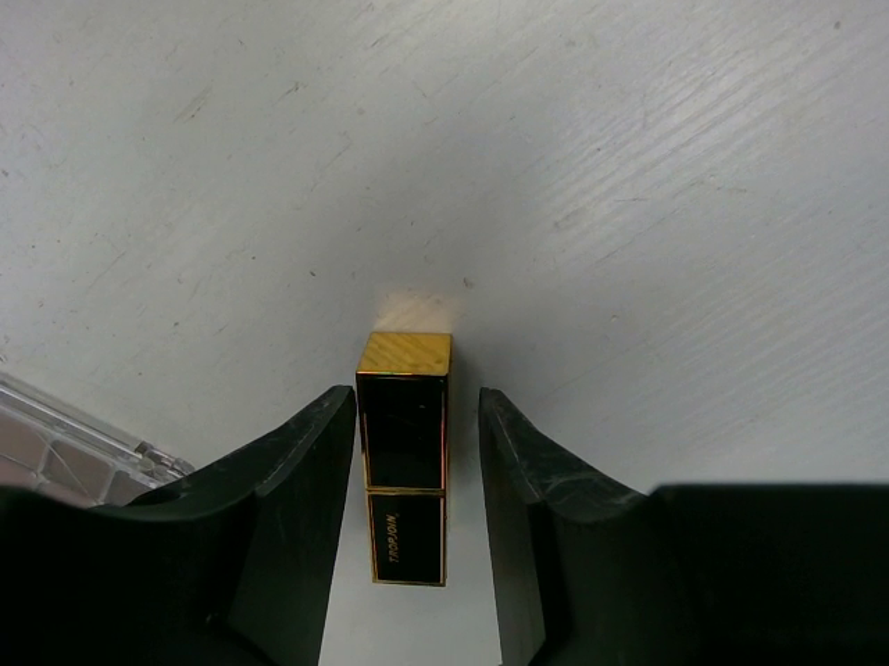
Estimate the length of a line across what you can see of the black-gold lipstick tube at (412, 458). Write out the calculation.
Real size ~ 2.2 cm
Opposite edges: (363, 457), (448, 459)
Size in the image = sqrt((448 - 363)**2 + (459 - 457)**2) = 85 px
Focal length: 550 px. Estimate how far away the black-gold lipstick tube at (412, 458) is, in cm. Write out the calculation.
Distance from the camera = focal length * real size / size in the image = 550 * 2.2 / 85 = 14.2 cm
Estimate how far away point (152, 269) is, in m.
0.15
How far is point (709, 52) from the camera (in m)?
0.12
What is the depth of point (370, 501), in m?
0.15
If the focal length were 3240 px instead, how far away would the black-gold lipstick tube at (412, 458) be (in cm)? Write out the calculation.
Distance from the camera = focal length * real size / size in the image = 3240 * 2.2 / 85 = 83.9 cm
